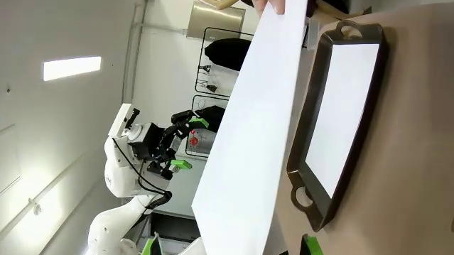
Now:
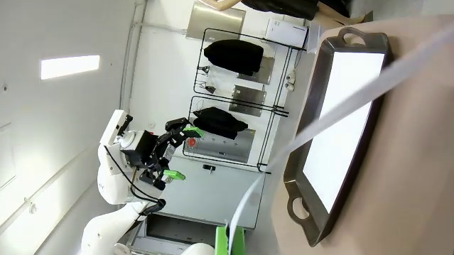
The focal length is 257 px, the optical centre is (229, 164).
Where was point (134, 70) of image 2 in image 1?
[135, 71]
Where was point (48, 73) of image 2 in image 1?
[50, 74]
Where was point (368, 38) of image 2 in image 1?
[364, 30]
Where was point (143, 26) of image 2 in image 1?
[144, 27]
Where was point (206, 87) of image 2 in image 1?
[207, 86]
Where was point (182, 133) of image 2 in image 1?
[187, 125]
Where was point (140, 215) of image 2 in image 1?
[146, 209]
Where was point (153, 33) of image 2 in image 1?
[153, 34]
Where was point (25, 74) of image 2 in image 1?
[28, 76]
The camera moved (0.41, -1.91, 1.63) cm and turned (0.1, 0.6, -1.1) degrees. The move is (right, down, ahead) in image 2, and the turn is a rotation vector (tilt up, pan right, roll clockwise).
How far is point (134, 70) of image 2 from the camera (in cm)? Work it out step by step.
Match in image 1: (135, 71)
Lens distortion: too large to triangulate
Estimated depth ≈ 392.0 cm
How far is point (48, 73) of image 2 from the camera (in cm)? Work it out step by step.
Match in image 1: (50, 74)
Lens distortion: too large to triangulate
Estimated depth ≈ 185.5 cm
